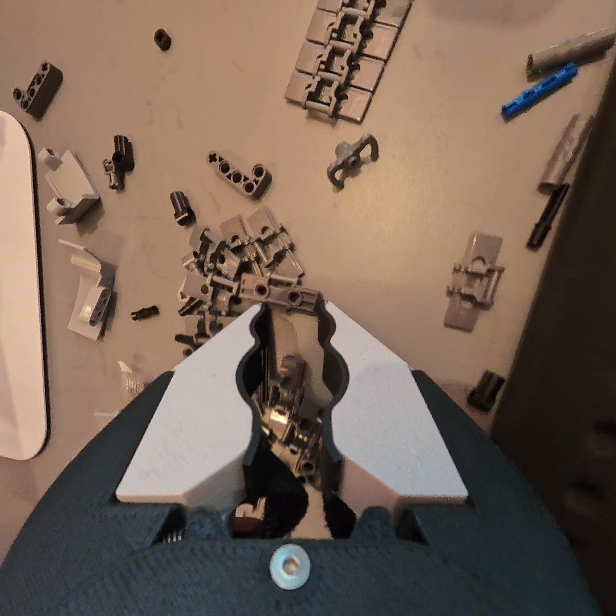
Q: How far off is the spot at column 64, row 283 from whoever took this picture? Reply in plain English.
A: The distance from the camera to the spot at column 64, row 283 is 20.0 cm.
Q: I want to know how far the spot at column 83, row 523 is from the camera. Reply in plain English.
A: In camera coordinates, the spot at column 83, row 523 has a depth of 5.3 cm.
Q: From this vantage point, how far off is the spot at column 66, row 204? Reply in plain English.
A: From the viewpoint of this photo, the spot at column 66, row 204 is 17.5 cm away.
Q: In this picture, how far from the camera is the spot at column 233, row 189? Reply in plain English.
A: The spot at column 233, row 189 sits 17.0 cm from the camera.
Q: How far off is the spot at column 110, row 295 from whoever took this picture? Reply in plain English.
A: The depth of the spot at column 110, row 295 is 18.5 cm.
